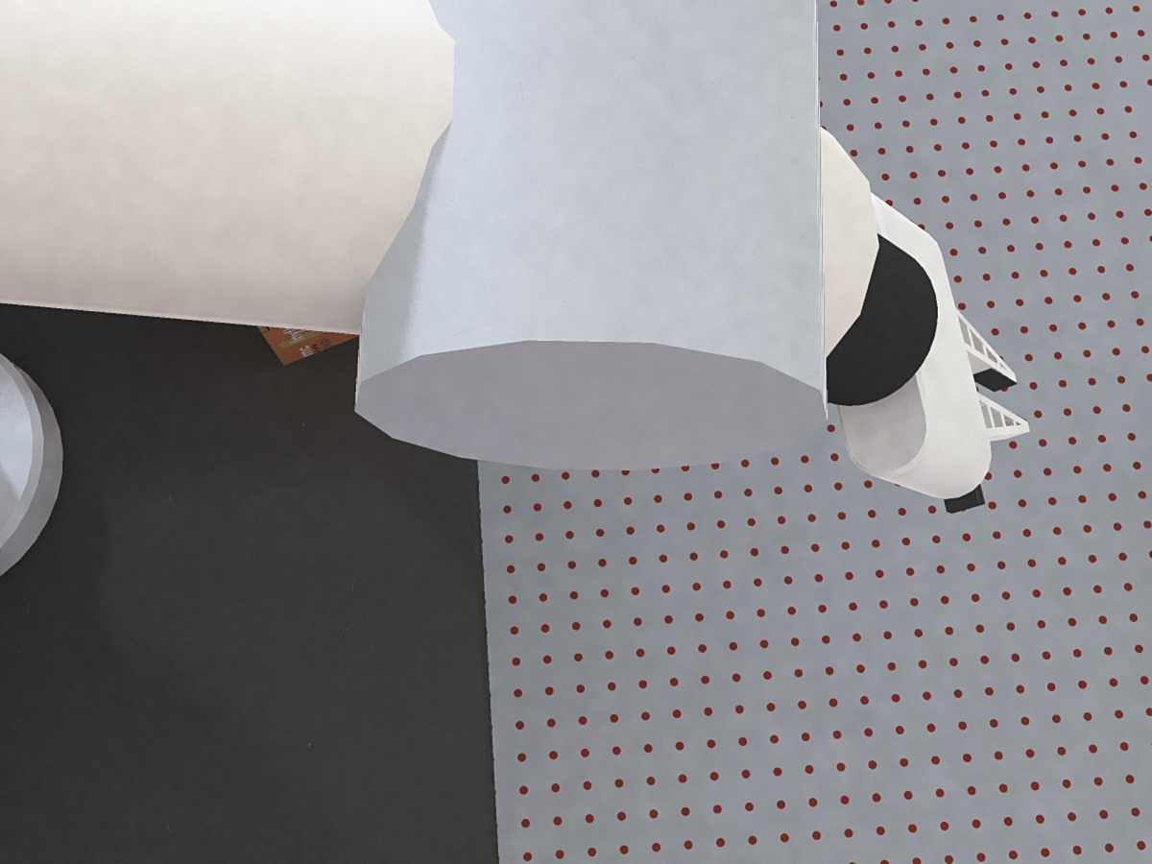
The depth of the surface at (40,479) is 27.4in.
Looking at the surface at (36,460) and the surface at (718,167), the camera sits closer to the surface at (718,167).
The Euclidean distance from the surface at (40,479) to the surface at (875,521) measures 44.2in.
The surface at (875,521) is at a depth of 63.9in.
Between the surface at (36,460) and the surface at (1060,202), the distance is 55.0in.
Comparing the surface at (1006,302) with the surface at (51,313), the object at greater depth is the surface at (1006,302).
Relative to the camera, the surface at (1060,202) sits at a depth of 68.1in.
